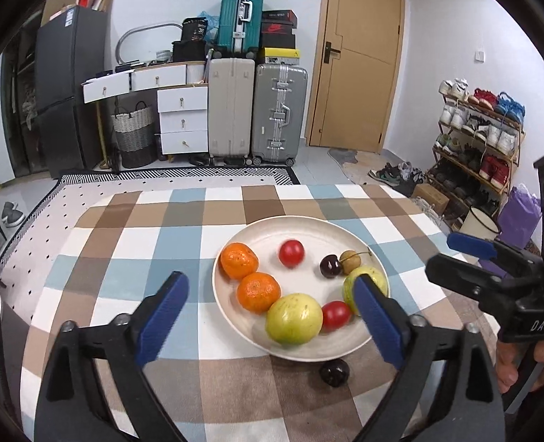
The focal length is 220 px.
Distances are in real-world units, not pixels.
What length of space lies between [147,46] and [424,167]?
302.1 centimetres

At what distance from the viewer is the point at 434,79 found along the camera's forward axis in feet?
4.600

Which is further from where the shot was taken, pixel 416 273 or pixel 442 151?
pixel 442 151

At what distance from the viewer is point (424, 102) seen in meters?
1.645

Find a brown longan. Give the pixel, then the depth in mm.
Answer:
[350, 257], 290 mm

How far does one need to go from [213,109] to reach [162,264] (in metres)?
1.488

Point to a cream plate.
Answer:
(311, 225)

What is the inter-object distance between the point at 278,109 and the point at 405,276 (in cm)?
148.5

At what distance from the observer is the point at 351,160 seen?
6.940 ft

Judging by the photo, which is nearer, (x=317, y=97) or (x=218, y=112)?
(x=218, y=112)

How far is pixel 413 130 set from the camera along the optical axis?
1.921 m

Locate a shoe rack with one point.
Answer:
[478, 143]

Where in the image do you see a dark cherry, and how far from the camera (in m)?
[329, 267], 0.290 m

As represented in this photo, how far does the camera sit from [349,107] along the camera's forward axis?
2.077 m

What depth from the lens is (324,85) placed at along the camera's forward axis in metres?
1.904

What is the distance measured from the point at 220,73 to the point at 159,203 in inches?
52.79

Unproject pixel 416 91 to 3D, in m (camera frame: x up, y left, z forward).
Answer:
(1.428, -1.620, 1.719)

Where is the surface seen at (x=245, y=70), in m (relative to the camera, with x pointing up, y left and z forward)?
(1.062, 0.185, 1.279)

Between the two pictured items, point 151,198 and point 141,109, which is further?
point 141,109

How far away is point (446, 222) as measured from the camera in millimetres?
1352

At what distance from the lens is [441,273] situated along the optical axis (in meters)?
0.152
